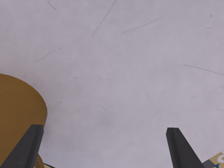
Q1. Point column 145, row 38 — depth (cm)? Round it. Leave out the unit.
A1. 21

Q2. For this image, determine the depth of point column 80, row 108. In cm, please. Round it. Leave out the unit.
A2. 26

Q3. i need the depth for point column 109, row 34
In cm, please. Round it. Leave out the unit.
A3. 20

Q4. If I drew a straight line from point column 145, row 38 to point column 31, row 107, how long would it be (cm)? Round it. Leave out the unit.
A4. 12

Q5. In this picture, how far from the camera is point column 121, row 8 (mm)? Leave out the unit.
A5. 191

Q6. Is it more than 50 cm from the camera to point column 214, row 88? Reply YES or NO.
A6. NO

